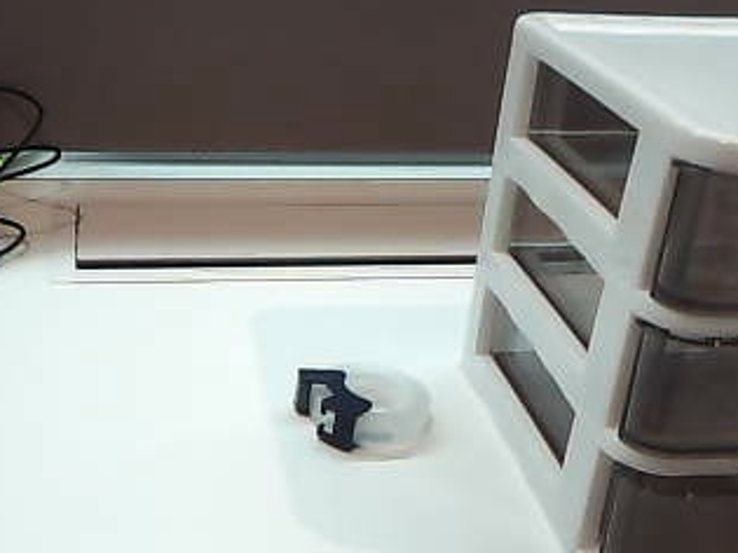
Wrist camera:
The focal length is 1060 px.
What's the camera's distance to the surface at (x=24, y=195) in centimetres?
63.0
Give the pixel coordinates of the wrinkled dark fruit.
Not in the image
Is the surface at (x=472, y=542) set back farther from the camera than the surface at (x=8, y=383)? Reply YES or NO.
NO
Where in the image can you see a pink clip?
Not visible
